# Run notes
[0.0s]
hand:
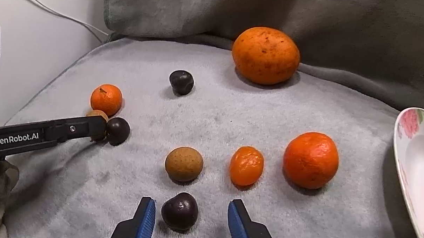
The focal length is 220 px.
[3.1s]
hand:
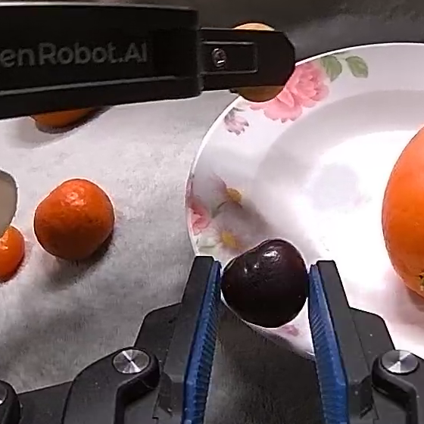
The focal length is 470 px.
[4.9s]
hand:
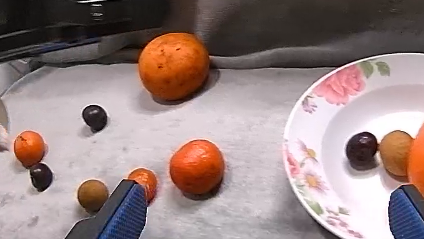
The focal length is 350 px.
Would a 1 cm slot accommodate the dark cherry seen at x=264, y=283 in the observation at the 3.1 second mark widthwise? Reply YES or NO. NO
